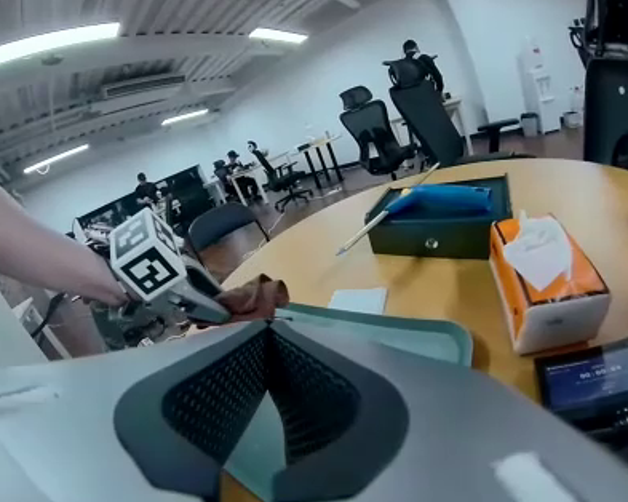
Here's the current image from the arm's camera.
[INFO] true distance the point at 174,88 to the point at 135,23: 1.88 m.
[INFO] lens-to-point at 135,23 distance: 1.35 m.
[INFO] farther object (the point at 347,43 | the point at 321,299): The point at 347,43.
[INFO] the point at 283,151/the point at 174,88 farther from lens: The point at 283,151.
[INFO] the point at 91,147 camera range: 3.06 m.
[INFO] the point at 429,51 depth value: 2.86 m.
